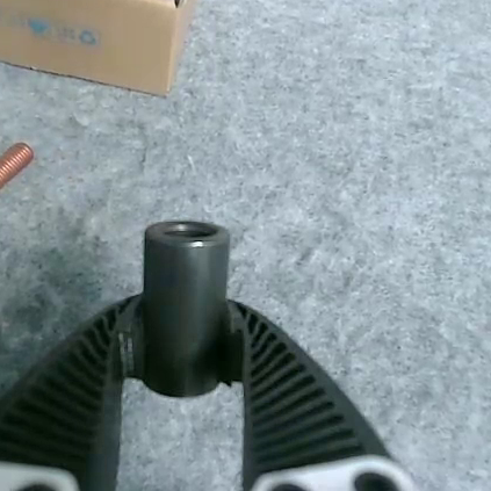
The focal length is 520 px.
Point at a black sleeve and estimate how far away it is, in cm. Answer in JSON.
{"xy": [187, 281], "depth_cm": 11.0}
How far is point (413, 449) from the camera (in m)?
0.17
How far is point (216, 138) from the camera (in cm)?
24.2
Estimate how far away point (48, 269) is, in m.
0.19
